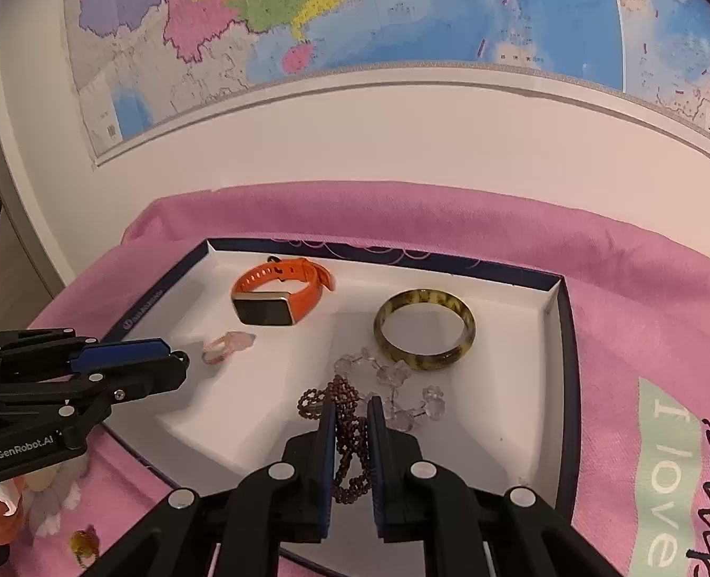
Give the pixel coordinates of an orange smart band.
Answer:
[278, 292]

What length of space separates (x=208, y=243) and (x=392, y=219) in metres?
0.173

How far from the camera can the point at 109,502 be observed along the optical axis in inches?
4.63

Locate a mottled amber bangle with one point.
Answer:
(425, 328)

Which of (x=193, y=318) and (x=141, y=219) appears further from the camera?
(x=141, y=219)

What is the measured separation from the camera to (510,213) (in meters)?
0.243

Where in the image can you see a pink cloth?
(636, 308)

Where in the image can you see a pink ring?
(223,350)

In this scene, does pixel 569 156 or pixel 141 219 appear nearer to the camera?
pixel 569 156

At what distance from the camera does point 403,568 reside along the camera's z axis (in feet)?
0.304

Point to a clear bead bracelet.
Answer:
[400,371]

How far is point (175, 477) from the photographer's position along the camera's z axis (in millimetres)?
134

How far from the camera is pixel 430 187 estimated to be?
27.3 cm

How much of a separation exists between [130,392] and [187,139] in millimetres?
359

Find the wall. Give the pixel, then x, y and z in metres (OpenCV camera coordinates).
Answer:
(365, 132), at (0.010, -0.145, 0.275)

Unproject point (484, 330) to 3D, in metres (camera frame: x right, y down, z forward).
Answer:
(0.080, 0.024, 0.187)

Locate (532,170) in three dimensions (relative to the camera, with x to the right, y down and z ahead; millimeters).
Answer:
(147, -104, 230)

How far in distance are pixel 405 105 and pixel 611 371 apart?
25.2cm

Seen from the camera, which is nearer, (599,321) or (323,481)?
(323,481)

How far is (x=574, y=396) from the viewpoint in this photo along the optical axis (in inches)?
4.58

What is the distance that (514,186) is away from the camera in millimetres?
246

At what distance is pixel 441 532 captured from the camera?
48mm

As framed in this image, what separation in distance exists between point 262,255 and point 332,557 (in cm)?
23.0
